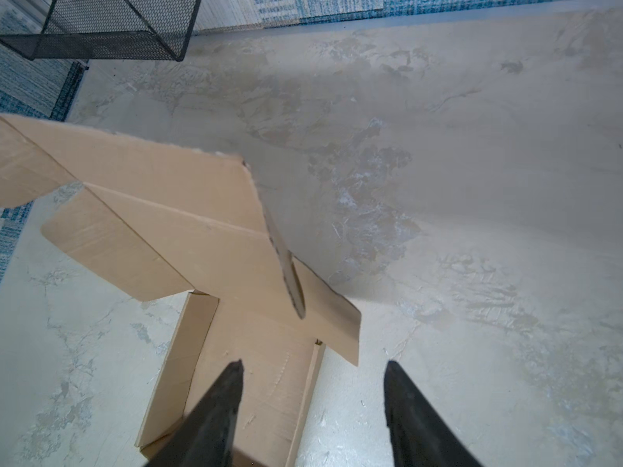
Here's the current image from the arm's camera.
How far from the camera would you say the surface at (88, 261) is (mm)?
200 millimetres
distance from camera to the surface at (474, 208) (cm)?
28.2 centimetres
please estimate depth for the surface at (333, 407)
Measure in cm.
27.5 centimetres
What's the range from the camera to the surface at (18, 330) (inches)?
16.4 inches
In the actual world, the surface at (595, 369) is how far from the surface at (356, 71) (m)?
0.391 metres
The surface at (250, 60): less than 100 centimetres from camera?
yes
